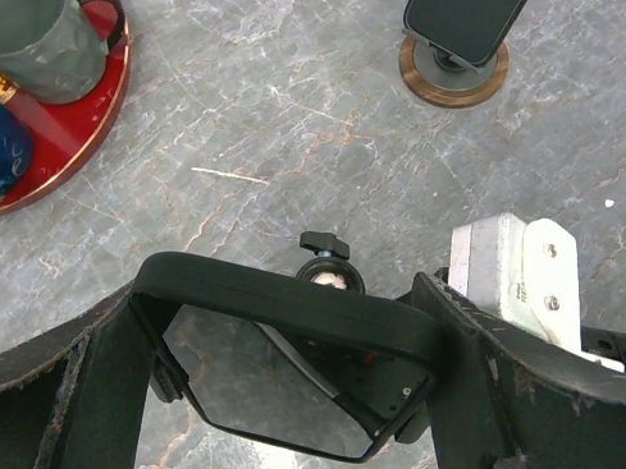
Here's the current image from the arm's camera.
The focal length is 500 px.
depth reading for point (511,184) = 0.411 metres
point (511,184)–point (309,440) distance = 0.309 metres
range offset point (92,88) behind point (594,283) = 0.061 metres
camera range to point (159,9) = 0.476 metres
